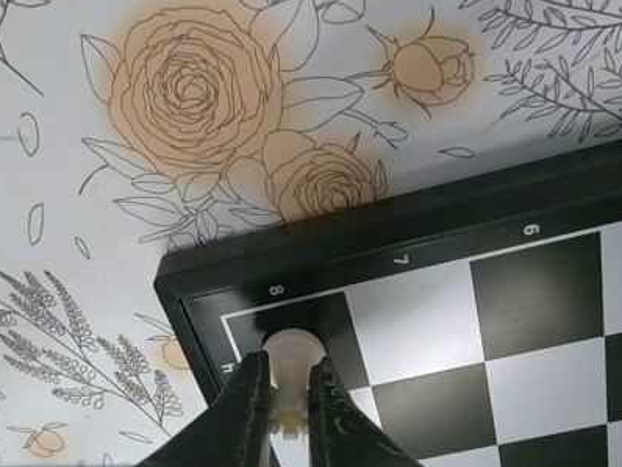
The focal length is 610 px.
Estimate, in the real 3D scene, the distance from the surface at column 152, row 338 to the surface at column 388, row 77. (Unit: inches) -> About 3.9 inches.
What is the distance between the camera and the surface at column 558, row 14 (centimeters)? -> It's 14.2 centimeters away.
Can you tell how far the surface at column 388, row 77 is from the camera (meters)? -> 0.148 meters or so.
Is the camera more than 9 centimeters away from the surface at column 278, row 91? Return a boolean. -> true
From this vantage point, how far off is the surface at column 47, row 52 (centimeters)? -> Roughly 14.5 centimeters.
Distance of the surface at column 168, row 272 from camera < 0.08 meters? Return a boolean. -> false
